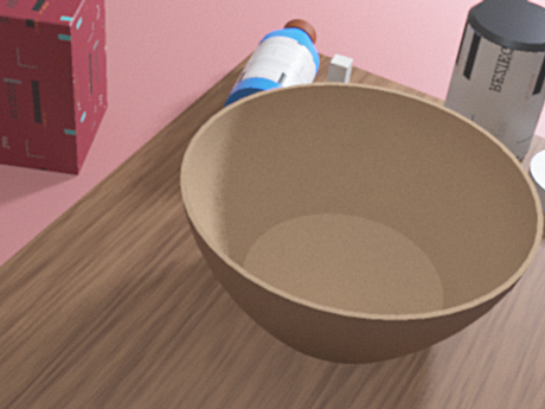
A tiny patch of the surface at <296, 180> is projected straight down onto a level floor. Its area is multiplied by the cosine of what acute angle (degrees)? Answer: 58 degrees.
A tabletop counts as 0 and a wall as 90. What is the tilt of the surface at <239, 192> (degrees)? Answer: 60 degrees.
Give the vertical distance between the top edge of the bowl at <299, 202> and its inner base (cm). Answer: 8.1 centimetres.
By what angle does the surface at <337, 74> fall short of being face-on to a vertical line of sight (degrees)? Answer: 90 degrees.
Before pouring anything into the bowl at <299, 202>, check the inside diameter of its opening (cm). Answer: 20.7 centimetres.
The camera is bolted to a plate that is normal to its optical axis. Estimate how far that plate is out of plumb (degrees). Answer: 41 degrees.
